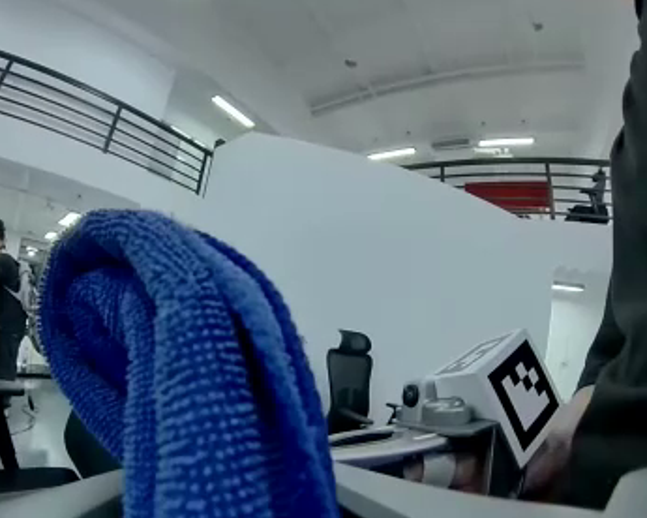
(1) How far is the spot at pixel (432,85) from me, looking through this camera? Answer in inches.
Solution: 206.1 in
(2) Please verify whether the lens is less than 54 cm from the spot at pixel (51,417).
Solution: no
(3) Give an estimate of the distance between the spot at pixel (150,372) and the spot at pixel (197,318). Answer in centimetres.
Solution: 1.9 cm
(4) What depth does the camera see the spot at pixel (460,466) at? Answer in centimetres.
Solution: 15.1 cm
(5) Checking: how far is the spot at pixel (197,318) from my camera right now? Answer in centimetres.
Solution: 5.9 cm
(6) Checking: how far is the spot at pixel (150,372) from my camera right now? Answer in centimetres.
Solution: 5.6 cm
